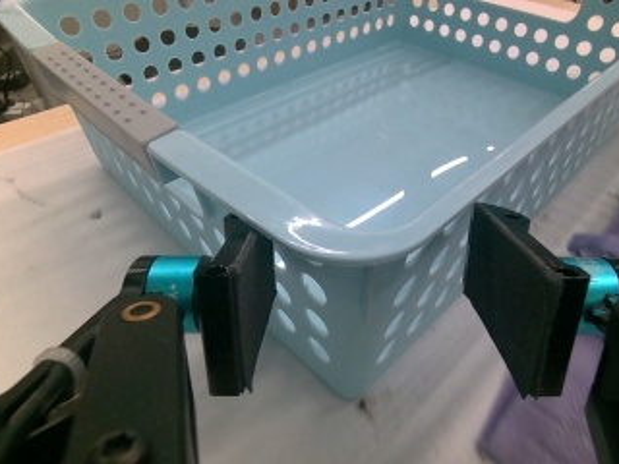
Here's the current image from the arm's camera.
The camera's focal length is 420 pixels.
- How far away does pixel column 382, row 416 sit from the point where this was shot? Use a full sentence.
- In camera coordinates, pixel column 382, row 416 has a depth of 13.5 centimetres.
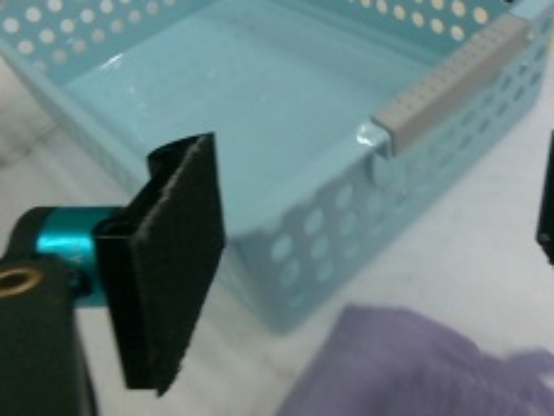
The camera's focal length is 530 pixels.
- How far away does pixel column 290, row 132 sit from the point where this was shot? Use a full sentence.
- In camera coordinates, pixel column 290, row 132 has a depth of 30.4 centimetres.
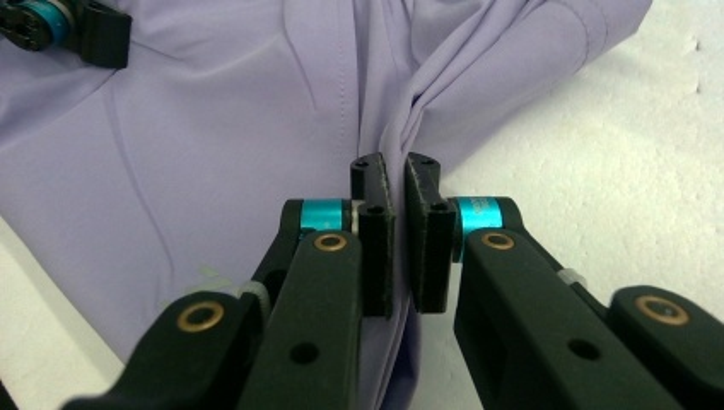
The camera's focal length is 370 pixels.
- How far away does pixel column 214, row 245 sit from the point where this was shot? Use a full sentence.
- In camera coordinates, pixel column 214, row 245 has a depth of 11.0 centimetres.
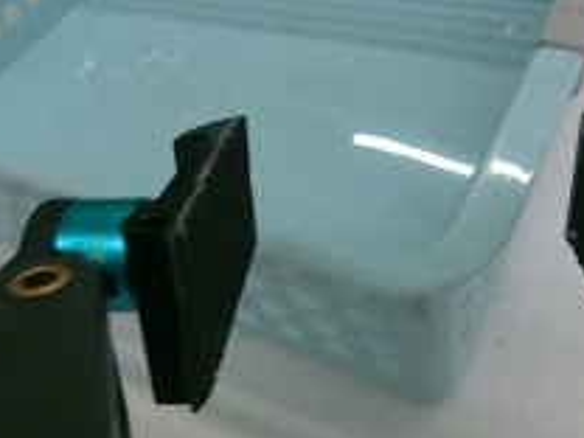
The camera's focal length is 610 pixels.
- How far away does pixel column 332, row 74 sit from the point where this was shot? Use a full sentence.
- In camera coordinates, pixel column 332, row 74 has a depth of 26.4 centimetres.
